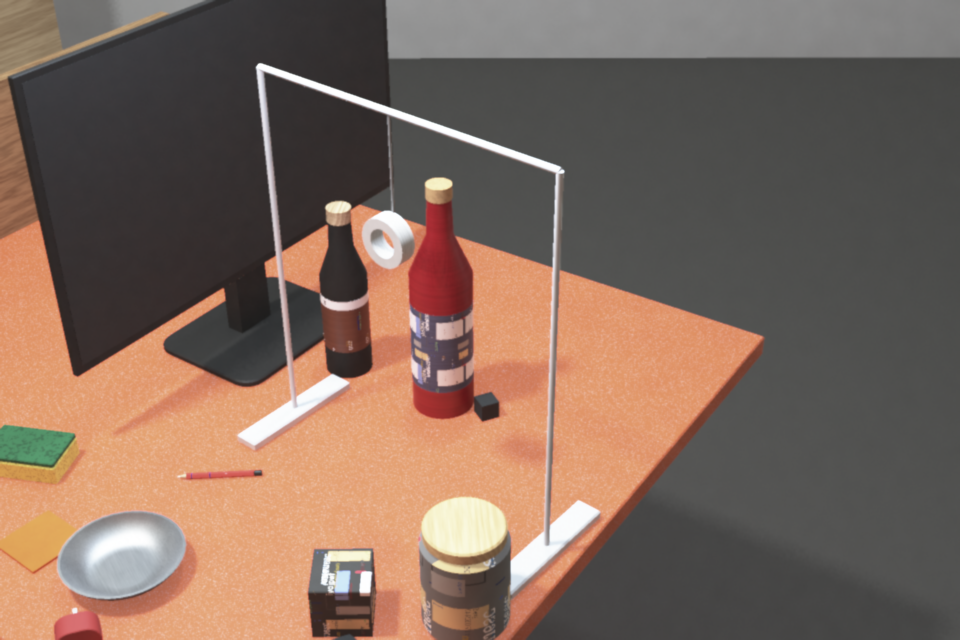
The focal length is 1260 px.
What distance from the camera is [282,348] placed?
1.64 meters

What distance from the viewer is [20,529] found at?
1364 mm

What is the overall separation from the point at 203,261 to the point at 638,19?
322.7cm

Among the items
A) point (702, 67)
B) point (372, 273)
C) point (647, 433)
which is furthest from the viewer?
point (702, 67)

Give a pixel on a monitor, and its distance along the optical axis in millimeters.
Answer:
(194, 173), 1488 millimeters

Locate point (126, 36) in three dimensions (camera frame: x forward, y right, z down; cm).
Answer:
(133.9, -37.7, -30.2)

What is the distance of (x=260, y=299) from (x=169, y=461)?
0.975ft

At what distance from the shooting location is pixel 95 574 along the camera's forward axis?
1.31 metres

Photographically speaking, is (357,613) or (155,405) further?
(155,405)

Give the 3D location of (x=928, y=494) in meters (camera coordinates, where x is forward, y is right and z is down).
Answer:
(2.559, 0.914, 0.356)

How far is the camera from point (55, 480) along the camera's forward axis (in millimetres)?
1427

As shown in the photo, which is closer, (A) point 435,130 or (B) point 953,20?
(A) point 435,130

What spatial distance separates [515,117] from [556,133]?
0.587 ft

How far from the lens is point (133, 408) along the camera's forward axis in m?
1.55

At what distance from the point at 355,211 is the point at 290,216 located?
12.69 inches

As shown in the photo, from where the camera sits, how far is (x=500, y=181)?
147.09 inches

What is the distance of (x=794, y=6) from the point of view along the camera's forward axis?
4.45 metres

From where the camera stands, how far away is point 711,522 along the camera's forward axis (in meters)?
2.49

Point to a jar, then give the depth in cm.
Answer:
(465, 570), 116.7 cm
